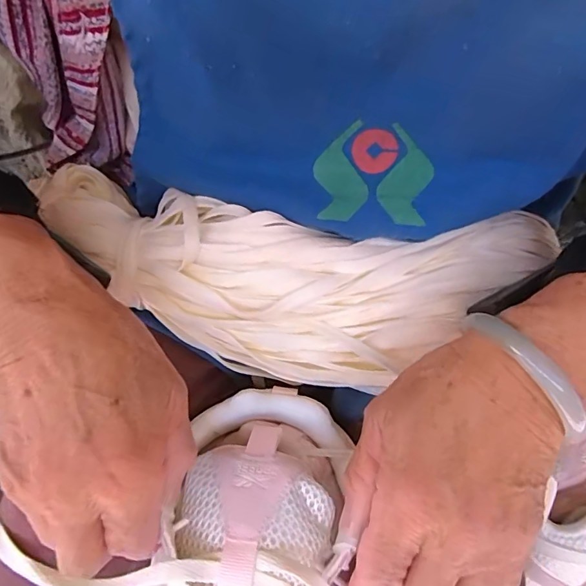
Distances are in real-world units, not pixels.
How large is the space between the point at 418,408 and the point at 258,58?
0.542ft

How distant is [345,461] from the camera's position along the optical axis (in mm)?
258

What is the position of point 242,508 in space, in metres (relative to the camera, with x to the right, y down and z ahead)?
(-0.023, 0.101, 0.210)

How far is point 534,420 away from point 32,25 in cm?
29.0

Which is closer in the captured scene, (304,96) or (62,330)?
(62,330)

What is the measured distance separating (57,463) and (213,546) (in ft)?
0.279

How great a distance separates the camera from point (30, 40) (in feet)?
0.737

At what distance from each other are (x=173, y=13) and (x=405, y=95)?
0.108 metres

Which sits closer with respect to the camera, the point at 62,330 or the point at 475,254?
the point at 62,330

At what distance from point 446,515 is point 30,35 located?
288 millimetres

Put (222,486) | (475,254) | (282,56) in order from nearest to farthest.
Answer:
(282,56) < (222,486) < (475,254)

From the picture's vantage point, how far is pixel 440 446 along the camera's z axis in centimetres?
17.4

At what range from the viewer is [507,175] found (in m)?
0.240

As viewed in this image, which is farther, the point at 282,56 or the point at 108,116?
the point at 108,116

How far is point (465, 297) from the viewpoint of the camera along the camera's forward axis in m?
0.263

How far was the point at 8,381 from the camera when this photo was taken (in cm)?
17.1

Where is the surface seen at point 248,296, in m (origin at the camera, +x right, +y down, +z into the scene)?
(-0.025, 0.002, 0.247)

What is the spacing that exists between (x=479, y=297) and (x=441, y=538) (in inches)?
5.61

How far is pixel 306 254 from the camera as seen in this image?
0.824 ft

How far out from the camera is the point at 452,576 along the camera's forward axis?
174 mm

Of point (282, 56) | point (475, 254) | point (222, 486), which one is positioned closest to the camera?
point (282, 56)

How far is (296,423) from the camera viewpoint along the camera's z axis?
26.4 centimetres

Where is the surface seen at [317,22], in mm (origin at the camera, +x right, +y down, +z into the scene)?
(10, -109, 180)
